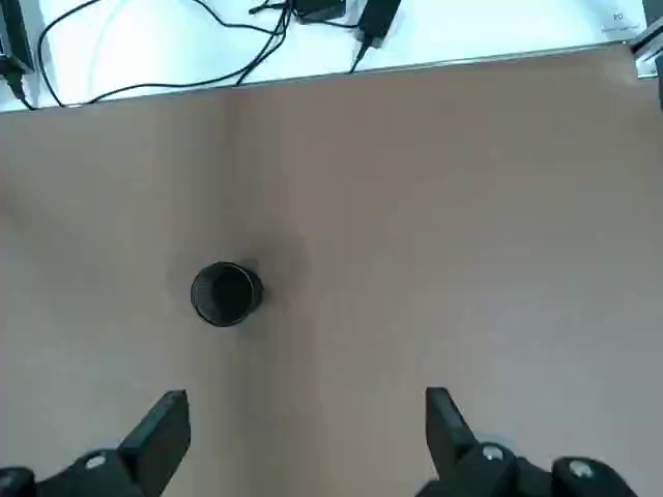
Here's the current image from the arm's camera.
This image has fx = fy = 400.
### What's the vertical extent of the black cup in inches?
approx. 3.2 inches

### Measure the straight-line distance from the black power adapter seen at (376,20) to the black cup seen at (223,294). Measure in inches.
approx. 20.3 inches

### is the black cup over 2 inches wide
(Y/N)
Y

